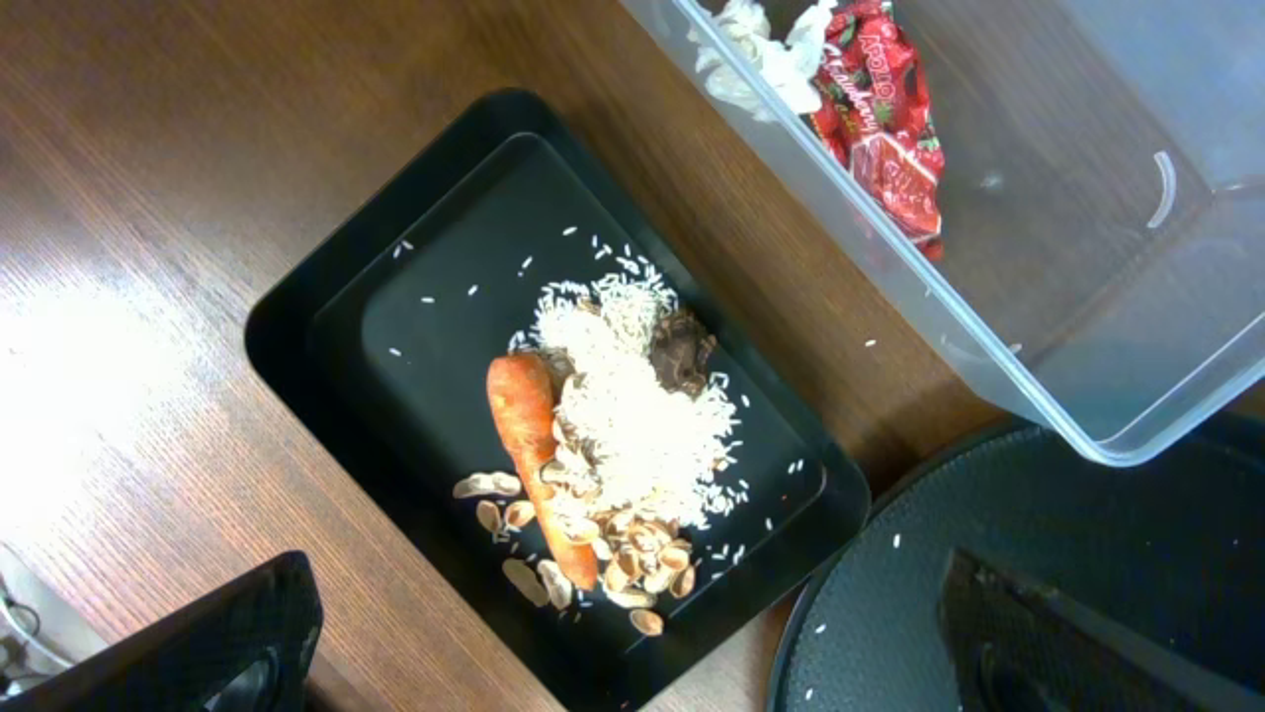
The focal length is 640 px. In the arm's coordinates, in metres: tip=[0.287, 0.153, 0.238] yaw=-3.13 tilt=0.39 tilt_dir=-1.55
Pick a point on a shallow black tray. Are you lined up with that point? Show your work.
Shallow black tray: at (370, 356)
Where the gripper would land: (634, 394)
Gap right in the picture ≈ -0.139 m
Gap up in the picture ≈ 0.019 m
Picture right, in the arm's axes = (cos(yaw), sin(yaw)) = (cos(-3.13), sin(-3.13)) = (-1.000, -0.012)
Picture up, in the arm's axes = (-sin(yaw), cos(yaw)) = (0.012, -1.000)
Move = gap right × picture right + gap up × picture up = -0.139 × (-1.000, -0.012) + 0.019 × (0.012, -1.000) = (0.139, -0.017) m
Target = tip + move = (0.287, 0.153) + (0.139, -0.017) = (0.426, 0.136) m
Length of the move = √(0.139² + (-0.017)²) = 0.140 m
Lined up (within 0.02 m)? 0.140 ≥ 0.02, so no
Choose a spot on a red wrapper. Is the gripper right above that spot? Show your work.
Red wrapper: at (872, 121)
Where the gripper would land: (634, 394)
Gap right in the picture ≈ 0.117 m
Gap up in the picture ≈ 0.137 m
Picture right, in the arm's axes = (cos(yaw), sin(yaw)) = (cos(-3.13), sin(-3.13)) = (-1.000, -0.012)
Picture up, in the arm's axes = (-sin(yaw), cos(yaw)) = (0.012, -1.000)
Move = gap right × picture right + gap up × picture up = 0.117 × (-1.000, -0.012) + 0.137 × (0.012, -1.000) = (-0.115, -0.138) m
Target = tip + move = (0.287, 0.153) + (-0.115, -0.138) = (0.172, 0.015) m
Length of the move = √((-0.115)² + (-0.138)²) = 0.180 m
Lined up (within 0.02 m)? 0.180 ≥ 0.02, so no
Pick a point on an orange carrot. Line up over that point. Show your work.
Orange carrot: at (520, 392)
Where the gripper would land: (634, 394)
Gap right in the picture ≈ -0.055 m
Gap up in the picture ≈ 0.004 m
Picture right, in the arm's axes = (cos(yaw), sin(yaw)) = (cos(-3.13), sin(-3.13)) = (-1.000, -0.012)
Picture up, in the arm's axes = (-sin(yaw), cos(yaw)) = (0.012, -1.000)
Move = gap right × picture right + gap up × picture up = -0.055 × (-1.000, -0.012) + 0.004 × (0.012, -1.000) = (0.055, -0.003) m
Target = tip + move = (0.287, 0.153) + (0.055, -0.003) = (0.342, 0.150) m
Length of the move = √(0.055² + (-0.003)²) = 0.055 m
Lined up already (within 0.02 m)? 0.055 ≥ 0.02, so no
